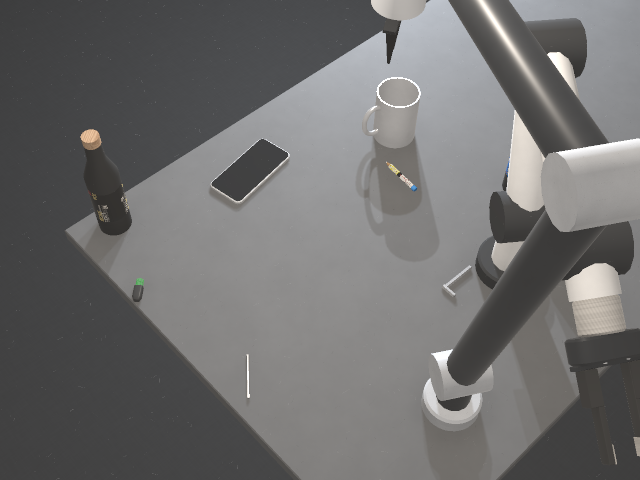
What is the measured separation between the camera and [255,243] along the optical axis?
5.041 feet

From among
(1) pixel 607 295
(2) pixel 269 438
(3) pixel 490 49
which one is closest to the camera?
(3) pixel 490 49

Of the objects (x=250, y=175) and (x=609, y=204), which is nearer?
(x=609, y=204)

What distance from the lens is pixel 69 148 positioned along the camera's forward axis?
2.917 meters

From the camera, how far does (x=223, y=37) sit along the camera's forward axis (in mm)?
3275

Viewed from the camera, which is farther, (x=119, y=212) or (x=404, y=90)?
(x=404, y=90)

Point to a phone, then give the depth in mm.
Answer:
(250, 171), 1629 mm

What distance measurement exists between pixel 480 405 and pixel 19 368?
156.3 cm

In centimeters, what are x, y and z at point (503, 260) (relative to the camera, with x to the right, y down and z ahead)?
(31.5, 3.5, 144.4)

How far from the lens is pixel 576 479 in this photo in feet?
7.333

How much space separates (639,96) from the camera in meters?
1.780

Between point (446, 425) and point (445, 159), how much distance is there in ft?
1.890

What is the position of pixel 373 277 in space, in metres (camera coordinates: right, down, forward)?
(0.095, 0.067, 1.495)

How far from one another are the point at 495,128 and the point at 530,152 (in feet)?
1.452

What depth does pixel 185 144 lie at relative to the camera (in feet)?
9.632

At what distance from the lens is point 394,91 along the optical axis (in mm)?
1668

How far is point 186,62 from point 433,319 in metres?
2.044

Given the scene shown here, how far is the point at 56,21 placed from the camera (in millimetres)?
3319
